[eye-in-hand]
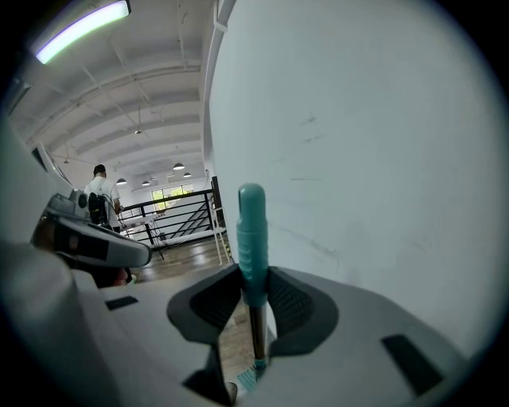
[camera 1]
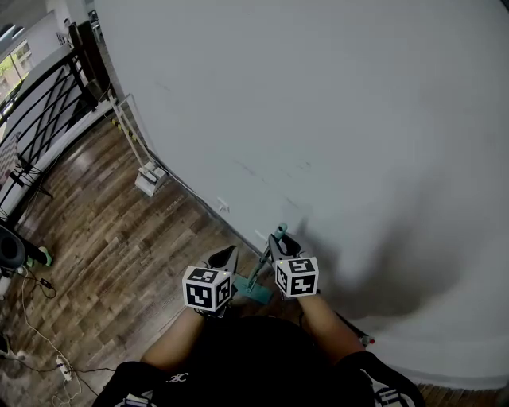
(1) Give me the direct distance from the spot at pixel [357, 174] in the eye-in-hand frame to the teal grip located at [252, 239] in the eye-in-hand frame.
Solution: 13.5 cm
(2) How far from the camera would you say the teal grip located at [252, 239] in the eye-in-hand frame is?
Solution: 8.5 cm
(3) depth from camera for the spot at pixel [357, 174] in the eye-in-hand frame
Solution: 11.2 cm
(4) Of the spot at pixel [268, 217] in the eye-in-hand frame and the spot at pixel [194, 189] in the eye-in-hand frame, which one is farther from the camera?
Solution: The spot at pixel [194, 189] in the eye-in-hand frame
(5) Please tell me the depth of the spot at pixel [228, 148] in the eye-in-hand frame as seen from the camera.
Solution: 63.2 cm
